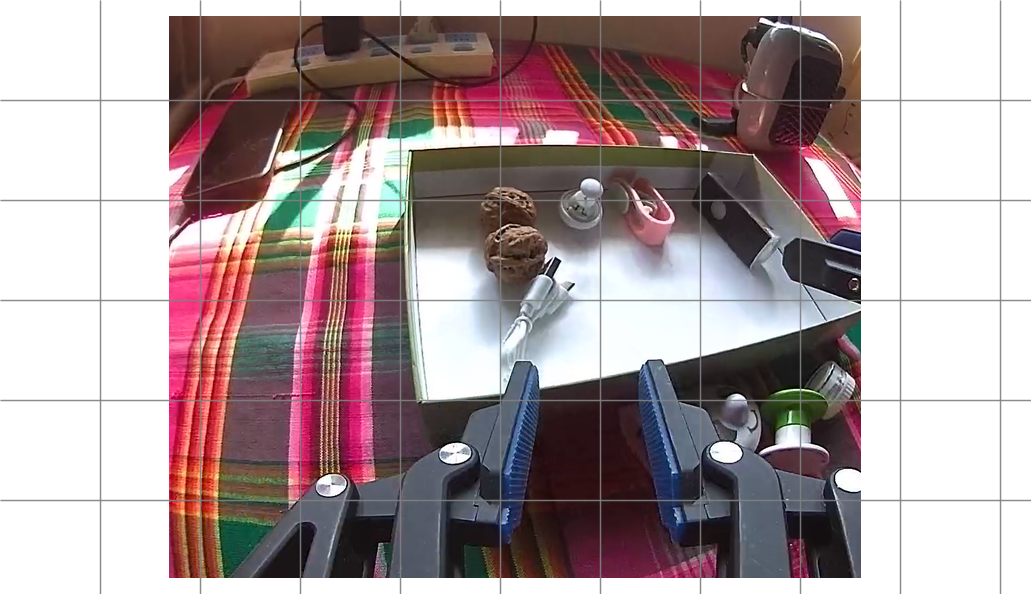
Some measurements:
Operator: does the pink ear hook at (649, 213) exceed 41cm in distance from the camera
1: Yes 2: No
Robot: 2: No
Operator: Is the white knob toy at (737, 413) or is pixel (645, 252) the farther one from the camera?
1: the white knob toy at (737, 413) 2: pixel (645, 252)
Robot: 2: pixel (645, 252)
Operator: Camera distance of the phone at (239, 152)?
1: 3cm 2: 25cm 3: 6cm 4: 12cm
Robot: 2: 25cm
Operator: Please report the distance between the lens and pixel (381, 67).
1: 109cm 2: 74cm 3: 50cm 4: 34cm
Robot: 4: 34cm
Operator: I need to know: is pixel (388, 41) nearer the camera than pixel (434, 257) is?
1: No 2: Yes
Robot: 1: No
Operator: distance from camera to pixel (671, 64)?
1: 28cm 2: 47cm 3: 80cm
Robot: 2: 47cm
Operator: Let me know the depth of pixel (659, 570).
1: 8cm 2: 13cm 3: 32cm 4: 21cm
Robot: 2: 13cm
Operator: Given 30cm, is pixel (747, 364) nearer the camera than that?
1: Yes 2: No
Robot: 1: Yes
